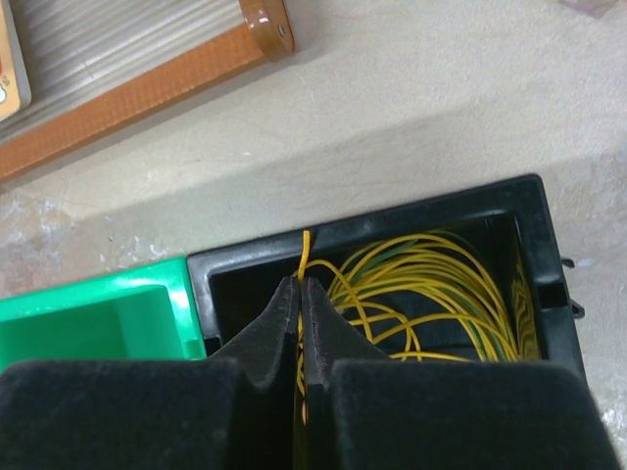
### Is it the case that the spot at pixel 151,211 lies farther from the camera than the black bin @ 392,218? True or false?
true

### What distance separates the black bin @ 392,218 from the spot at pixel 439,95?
3.8 inches

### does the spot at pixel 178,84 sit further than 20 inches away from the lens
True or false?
false

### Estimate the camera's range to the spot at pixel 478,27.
7.7 inches

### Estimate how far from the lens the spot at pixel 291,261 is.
6.0 inches

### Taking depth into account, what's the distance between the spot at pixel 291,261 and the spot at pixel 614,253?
5.5 inches

